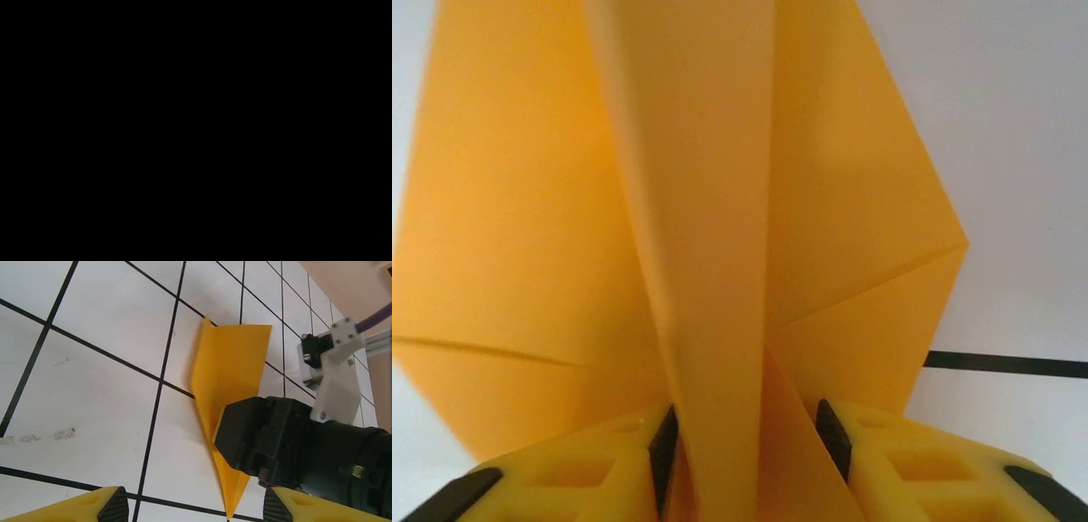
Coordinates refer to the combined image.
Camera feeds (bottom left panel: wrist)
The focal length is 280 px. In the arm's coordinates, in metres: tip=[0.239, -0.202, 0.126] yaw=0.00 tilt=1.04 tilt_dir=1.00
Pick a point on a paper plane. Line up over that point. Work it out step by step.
Paper plane: pixel (232, 361)
Going straight down, the gripper lands at: (67, 499)
Error right in the picture ≈ 0.147 m
Error up in the picture ≈ 0.142 m
Picture right, in the arm's axes = (cos(yaw), sin(yaw)) = (cos(0.00), sin(0.00)) = (1.000, 0.000)
Picture up, in the arm's axes = (-sin(yaw), cos(yaw)) = (0.000, 1.000)
Move = error right × picture right + error up × picture up = 0.147 × (1.000, 0.000) + 0.142 × (0.000, 1.000) = (0.147, 0.142) m
Target = tip + move = (0.239, -0.202) + (0.147, 0.142) = (0.386, -0.060) m
Length of the move = √(0.147² + 0.142²) = 0.204 m
Lined up already (within 0.02 m)? 0.204 ≥ 0.02, so no
